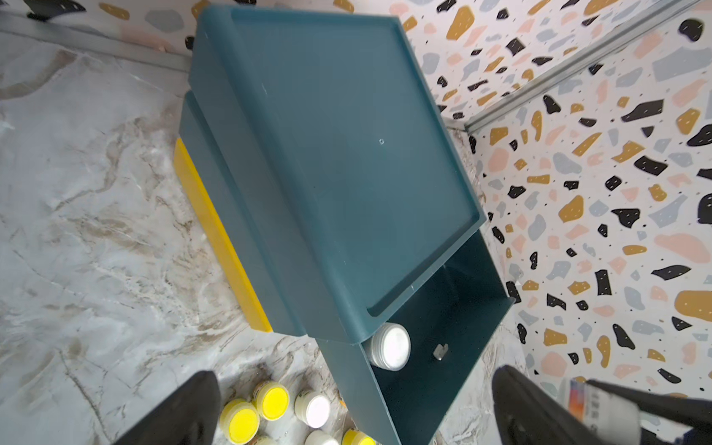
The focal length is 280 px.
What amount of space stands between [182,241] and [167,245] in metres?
0.01

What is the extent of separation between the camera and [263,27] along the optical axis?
0.574 feet

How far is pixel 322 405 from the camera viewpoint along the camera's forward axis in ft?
1.11

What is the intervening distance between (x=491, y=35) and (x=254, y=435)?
64.6 centimetres

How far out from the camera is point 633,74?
545mm

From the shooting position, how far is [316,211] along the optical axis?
0.551ft

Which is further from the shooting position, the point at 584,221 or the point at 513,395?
the point at 584,221

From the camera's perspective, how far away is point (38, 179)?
0.27 m

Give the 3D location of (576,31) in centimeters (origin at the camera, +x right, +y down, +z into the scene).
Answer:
(40.4, -32.8, 52.1)

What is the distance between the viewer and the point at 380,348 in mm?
217

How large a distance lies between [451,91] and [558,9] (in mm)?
208

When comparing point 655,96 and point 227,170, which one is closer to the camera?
point 227,170

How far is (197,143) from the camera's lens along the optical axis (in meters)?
0.24

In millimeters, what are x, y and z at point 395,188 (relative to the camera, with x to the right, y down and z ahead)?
(30, -24, 216)

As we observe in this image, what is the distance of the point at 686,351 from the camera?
525 mm

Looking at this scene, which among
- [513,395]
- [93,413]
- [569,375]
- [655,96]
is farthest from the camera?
[569,375]

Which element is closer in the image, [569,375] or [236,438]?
[236,438]

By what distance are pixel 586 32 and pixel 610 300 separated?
0.50 m

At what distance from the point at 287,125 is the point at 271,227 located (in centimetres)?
6.6

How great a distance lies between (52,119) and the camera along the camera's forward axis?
0.922 ft

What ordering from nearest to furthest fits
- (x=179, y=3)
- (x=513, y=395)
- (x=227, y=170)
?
(x=513, y=395) < (x=227, y=170) < (x=179, y=3)

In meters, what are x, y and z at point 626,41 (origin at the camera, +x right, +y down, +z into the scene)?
(0.516, -0.323, 0.541)

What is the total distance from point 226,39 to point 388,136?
12.2cm
